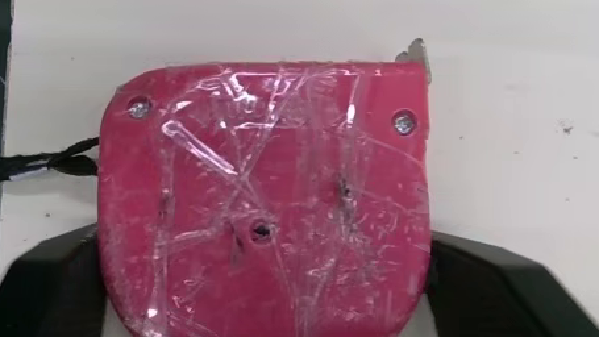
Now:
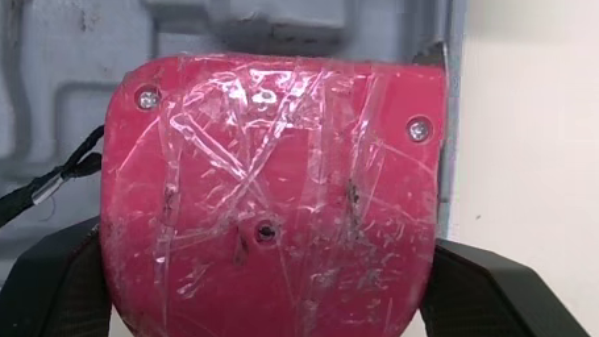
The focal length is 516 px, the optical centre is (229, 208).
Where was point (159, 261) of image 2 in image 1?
moved
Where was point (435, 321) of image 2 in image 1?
on the gripper
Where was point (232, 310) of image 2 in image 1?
moved
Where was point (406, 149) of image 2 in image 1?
moved
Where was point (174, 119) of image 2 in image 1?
moved
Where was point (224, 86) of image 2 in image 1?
moved
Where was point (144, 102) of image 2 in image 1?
moved
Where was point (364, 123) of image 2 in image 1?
moved
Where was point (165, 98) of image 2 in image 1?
moved
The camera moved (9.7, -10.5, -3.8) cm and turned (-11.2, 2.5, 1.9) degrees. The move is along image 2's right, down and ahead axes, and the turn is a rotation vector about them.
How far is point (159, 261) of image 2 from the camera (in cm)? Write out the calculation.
Match in image 1: it moved, so can't triangulate
Depth ≈ 8.3 cm
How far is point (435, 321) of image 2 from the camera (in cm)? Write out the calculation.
Match in image 1: it moves with the camera, so can't triangulate
Depth ≈ 9.5 cm
